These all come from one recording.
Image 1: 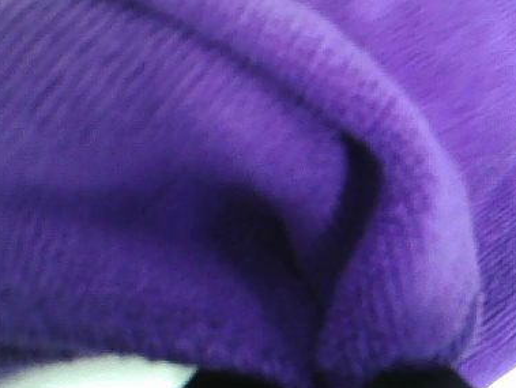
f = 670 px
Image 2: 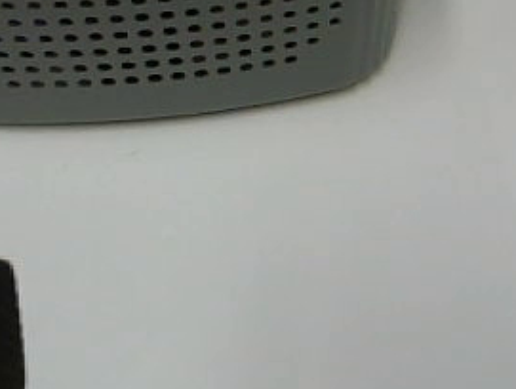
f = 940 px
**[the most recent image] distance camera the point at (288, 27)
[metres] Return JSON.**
{"answer_m": 0.407}

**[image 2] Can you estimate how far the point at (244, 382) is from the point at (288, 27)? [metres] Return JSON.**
{"answer_m": 0.149}

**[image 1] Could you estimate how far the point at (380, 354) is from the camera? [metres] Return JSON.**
{"answer_m": 0.086}

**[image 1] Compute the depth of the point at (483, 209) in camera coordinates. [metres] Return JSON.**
{"answer_m": 0.149}

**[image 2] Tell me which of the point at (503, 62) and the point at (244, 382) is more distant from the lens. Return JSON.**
{"answer": "point at (503, 62)"}

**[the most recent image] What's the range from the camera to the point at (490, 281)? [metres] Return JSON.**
{"answer_m": 0.401}

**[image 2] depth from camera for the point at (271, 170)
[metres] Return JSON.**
{"answer_m": 0.438}

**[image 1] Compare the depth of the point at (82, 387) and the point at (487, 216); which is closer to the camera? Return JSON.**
{"answer": "point at (82, 387)"}

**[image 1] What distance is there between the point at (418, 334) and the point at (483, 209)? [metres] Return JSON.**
{"answer_m": 0.067}

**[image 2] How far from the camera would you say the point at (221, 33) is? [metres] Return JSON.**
{"answer_m": 0.397}

